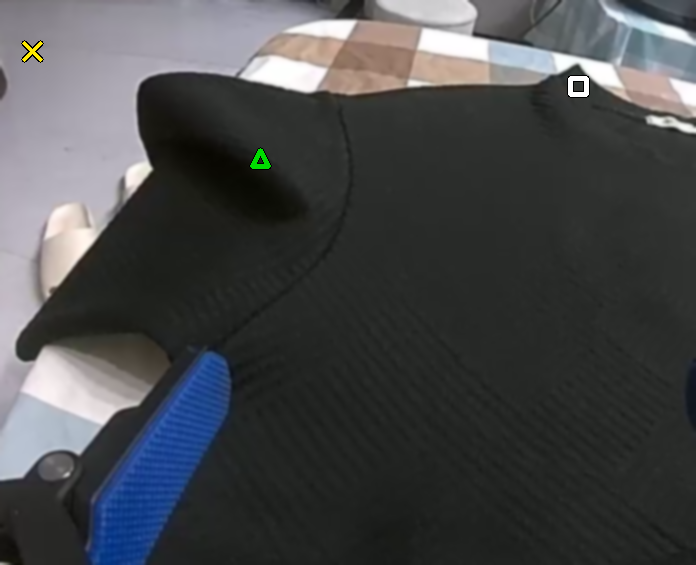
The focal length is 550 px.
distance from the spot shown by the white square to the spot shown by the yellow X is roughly 202 centimeters
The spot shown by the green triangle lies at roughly 32 centimeters from the camera.
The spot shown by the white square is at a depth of 46 centimeters.
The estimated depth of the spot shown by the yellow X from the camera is 170 centimeters.
